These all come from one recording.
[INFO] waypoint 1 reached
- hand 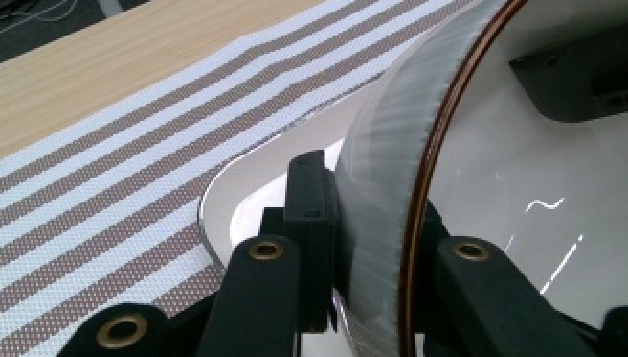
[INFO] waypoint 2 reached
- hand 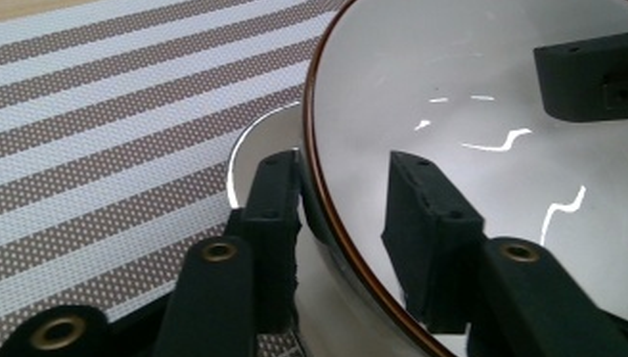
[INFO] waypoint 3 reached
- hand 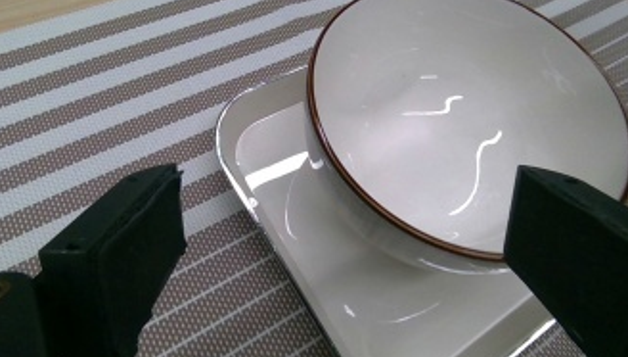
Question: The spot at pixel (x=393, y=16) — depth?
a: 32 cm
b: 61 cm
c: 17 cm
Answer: c: 17 cm

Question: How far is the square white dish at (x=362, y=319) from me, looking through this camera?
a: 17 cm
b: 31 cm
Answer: a: 17 cm

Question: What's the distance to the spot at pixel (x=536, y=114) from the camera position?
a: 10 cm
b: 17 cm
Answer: b: 17 cm

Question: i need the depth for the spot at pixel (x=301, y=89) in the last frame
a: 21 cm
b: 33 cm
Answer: a: 21 cm

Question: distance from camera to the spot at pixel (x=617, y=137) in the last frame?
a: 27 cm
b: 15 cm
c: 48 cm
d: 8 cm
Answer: b: 15 cm

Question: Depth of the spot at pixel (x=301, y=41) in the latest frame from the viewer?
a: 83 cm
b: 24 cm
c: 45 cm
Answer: b: 24 cm

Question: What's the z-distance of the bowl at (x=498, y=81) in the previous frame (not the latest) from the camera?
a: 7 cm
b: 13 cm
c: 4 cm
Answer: b: 13 cm

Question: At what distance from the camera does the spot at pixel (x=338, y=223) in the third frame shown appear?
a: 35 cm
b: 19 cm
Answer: b: 19 cm

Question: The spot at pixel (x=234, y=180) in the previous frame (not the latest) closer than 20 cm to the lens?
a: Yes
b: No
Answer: a: Yes

